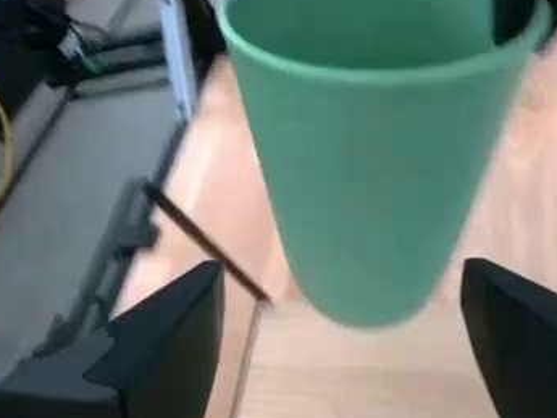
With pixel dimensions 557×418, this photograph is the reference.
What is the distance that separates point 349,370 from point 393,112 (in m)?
0.222

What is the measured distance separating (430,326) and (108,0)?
3.335 metres

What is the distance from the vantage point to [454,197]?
0.484 feet

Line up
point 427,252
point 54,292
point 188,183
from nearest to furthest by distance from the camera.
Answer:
point 427,252
point 188,183
point 54,292

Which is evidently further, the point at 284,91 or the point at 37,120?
the point at 37,120

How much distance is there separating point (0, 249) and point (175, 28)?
1.815 meters

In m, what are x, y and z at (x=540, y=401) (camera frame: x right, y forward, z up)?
(0.039, 0.077, -0.029)

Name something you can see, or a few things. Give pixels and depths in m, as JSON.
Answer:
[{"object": "cup", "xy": [368, 125], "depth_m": 0.118}]

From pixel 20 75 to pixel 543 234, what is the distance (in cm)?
270.0

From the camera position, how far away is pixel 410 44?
6.81 inches

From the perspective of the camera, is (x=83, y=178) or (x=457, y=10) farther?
(x=83, y=178)

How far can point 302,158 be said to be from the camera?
134 mm

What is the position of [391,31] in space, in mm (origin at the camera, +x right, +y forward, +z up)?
(38, 173, 60)

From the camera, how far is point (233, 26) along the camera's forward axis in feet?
0.460

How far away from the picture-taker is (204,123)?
1.893 ft

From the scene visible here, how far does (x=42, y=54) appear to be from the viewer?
71.4 cm

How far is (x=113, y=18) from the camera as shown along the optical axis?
9.702ft

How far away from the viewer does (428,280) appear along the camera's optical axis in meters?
0.181
